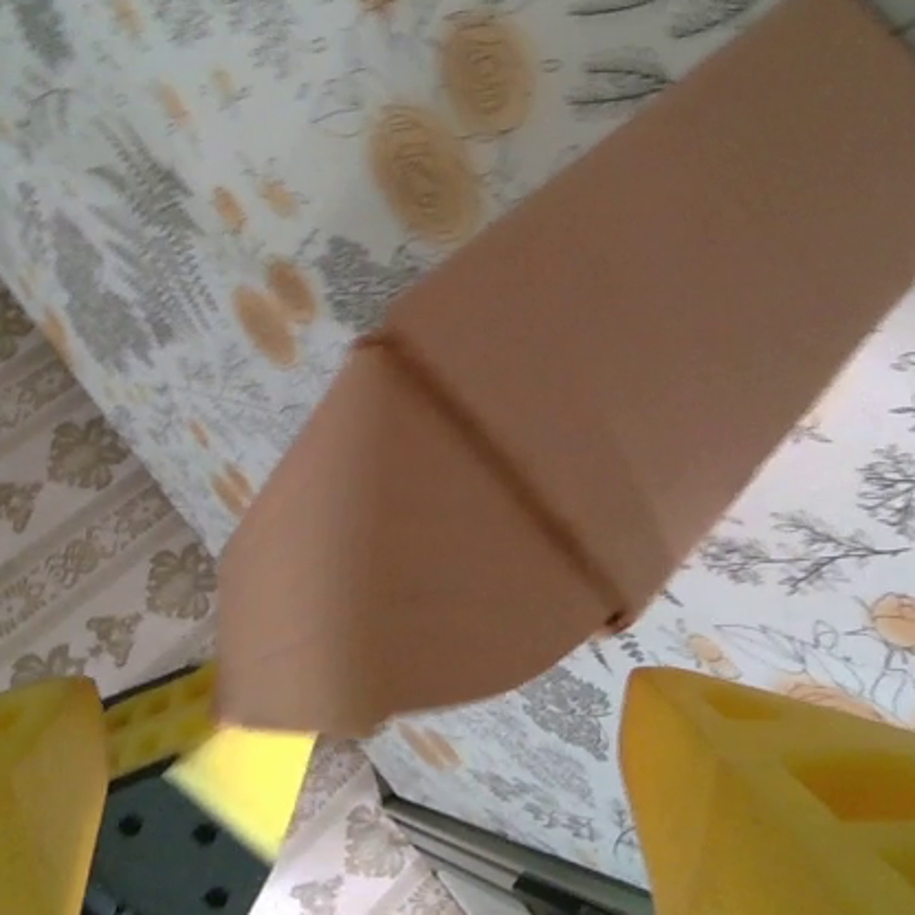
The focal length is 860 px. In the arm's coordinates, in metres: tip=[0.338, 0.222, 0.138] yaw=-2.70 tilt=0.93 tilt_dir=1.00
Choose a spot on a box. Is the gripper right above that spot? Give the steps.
Box: pixel (612, 390)
Going straight down, the gripper lands at: (904, 209)
Error right in the picture: about -0.001 m
Error up in the picture: about 0.023 m, ignoring height (the point only appears below the landing spot because of the viewpoint)
Picture right, in the arm's axes = (cos(yaw), sin(yaw)) = (cos(-2.70), sin(-2.70)) = (-0.904, -0.427)
Picture up, in the arm's axes = (-sin(yaw), cos(yaw)) = (0.427, -0.904)
Move = error right * picture right + error up * picture up = -0.001 * (-0.904, -0.427) + 0.023 * (0.427, -0.904) = (0.011, -0.020) m
New position = tip + move = (0.338, 0.222) + (0.011, -0.020) = (0.349, 0.202) m
Length of the move = sqrt(0.011^2 + (-0.020)^2) = 0.023 m
Lined up (within 0.02 m)? 0.023 >= 0.02, so no
